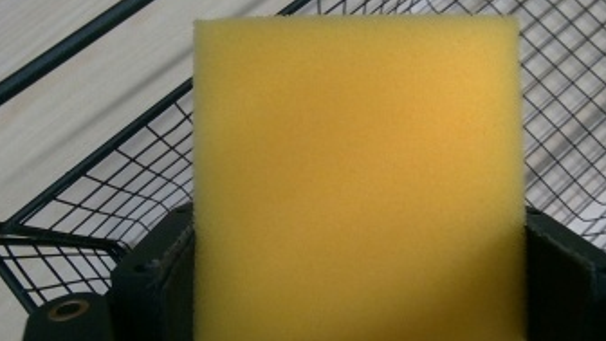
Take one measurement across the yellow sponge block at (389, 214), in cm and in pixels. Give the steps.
Physical size ≈ 6.6 cm
Opposite edges: (195, 214), (522, 214)
Size in the image = 522 - 195 = 327 px
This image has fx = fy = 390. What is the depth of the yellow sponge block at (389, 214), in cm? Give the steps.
Depth = focal length × physical size / size in the image = 390 × 6.6 / 327 = 7.9 cm
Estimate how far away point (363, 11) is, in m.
0.216
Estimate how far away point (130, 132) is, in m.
0.131
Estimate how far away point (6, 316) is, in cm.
19.2
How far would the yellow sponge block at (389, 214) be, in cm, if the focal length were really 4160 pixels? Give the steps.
Depth = focal length × physical size / size in the image = 4160 × 6.6 / 327 = 84.0 cm
